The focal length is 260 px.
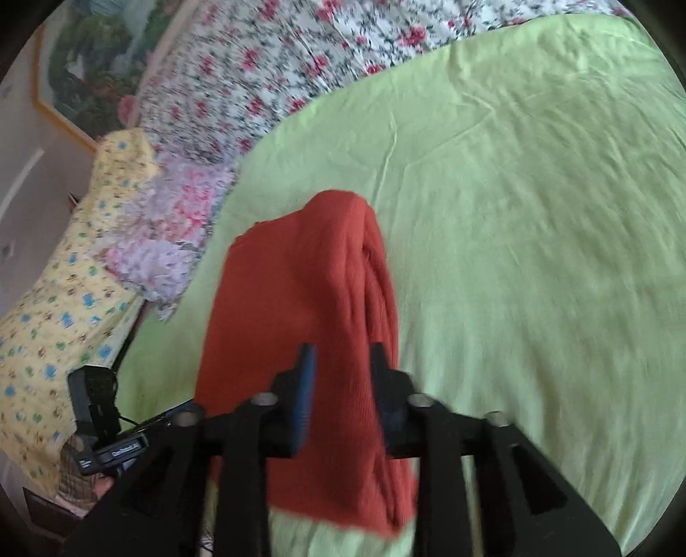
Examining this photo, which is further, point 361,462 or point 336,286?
point 336,286

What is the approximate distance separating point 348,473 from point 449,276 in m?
0.150

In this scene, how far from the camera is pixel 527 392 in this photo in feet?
0.368

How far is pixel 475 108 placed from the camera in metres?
0.223

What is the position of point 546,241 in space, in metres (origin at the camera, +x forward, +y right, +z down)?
(0.140, 0.143, -0.030)

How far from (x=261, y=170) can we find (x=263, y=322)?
355mm

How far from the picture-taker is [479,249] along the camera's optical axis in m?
0.176

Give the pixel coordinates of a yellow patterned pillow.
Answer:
[64,308]

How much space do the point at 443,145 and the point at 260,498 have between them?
305mm

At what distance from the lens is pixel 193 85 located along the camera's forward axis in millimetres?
373

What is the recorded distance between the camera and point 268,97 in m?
0.412

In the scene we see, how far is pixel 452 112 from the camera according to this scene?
0.794 ft

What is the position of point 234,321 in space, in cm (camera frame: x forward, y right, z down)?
(26.7, -11.5, 4.0)

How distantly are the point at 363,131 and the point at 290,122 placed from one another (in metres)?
0.207

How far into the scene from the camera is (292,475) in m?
0.145

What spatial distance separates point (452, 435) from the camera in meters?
0.062

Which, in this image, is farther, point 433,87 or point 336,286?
point 433,87

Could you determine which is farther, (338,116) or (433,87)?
(338,116)
